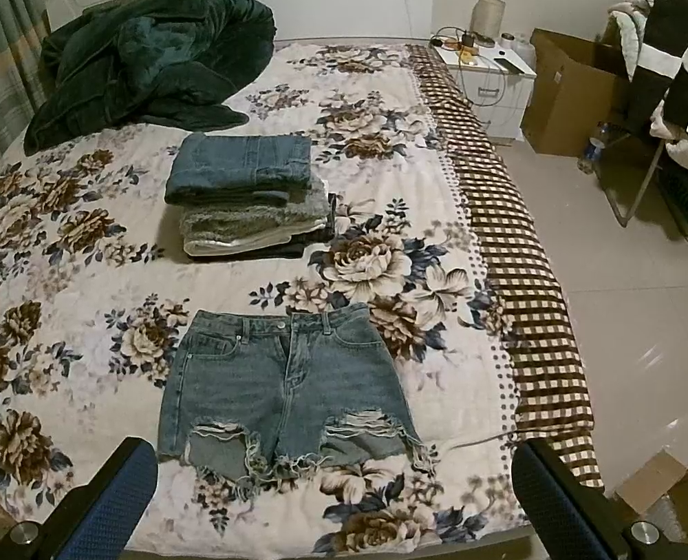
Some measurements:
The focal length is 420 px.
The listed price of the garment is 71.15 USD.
Compared with the point at [38, 323], is the cardboard box seen at [572, 89] farther from the camera? Answer yes or no.
Answer:
Yes.
What is the direct line distance between the floor seen at [682, 334] and the point at [93, 234]? I need it in m.
Answer:
2.5 m.
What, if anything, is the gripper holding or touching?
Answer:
The gripper does not appear to be holding anything.
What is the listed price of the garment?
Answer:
71.15 USD
I want the one farther from the camera, the point at [111, 147] or the nightstand seen at [489, 79].
Answer:
The nightstand seen at [489, 79].
Distance of the cardboard box seen at [572, 89] relative to the nightstand seen at [489, 79]? I need it in m.
Answer:
0.5 m.
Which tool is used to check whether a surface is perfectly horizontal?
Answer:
A spirit level
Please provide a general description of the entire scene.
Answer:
A bed with a floral cover holds a pair of frayed denim shorts laid flat, a stack of folded clothes and a rumpled dark green fabric. To the right, a white bedside cabinet with various items on top stands beside an open cardboard box on a pale floor. Two dark gripper fingers are visible at the lower corners.
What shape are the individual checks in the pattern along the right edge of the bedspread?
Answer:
Small squares
